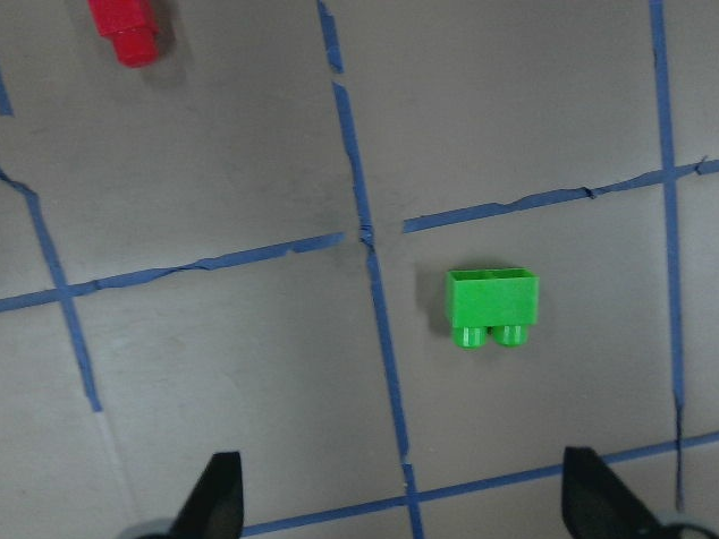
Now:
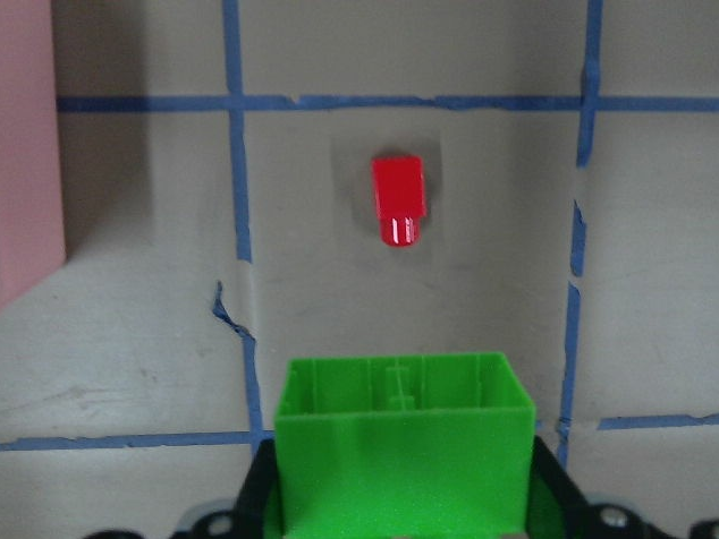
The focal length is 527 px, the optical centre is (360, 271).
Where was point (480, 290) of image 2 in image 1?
[244, 105]
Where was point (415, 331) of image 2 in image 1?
[191, 159]
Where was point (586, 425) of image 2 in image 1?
[393, 231]
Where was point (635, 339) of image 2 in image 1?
[418, 130]
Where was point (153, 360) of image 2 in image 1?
out of view
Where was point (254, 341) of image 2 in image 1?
[35, 195]
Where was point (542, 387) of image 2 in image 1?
[336, 198]
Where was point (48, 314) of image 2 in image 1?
out of view
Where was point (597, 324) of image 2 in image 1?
[373, 121]
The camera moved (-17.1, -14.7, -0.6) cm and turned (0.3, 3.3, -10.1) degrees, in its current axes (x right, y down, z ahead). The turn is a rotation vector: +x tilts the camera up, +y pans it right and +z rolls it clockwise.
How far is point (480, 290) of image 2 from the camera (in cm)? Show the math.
Match in image 1: (244, 105)
Lens distortion: small
Without the rotation = (244, 105) rotated by (-0.3, -3.3, 10.1) degrees = (243, 85)
Shift in x = 243 - 480 = -237 px
Pixels from centre = 243 - 360 = -117 px
Depth = (focal length · move right - pixels from centre · move ahead) / shift = (527 · (-17.1) - (-117) · (-0.6)) / (-237) = (-9011.7 - 70.2) / (-237) = -9081.9 / (-237) = 38.3 cm
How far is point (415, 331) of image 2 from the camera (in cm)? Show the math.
Match in image 1: (191, 159)
Lens distortion: small
Without the rotation = (191, 159) rotated by (-0.3, -3.3, 10.1) degrees = (180, 129)
Shift in x = 180 - 415 = -235 px
Pixels from centre = 180 - 360 = -180 px
Depth = (focal length · move right - pixels from centre · move ahead) / shift = (527 · (-17.1) - (-180) · (-0.6)) / (-235) = (-9011.7 - 108) / (-235) = -9119.7 / (-235) = 38.8 cm
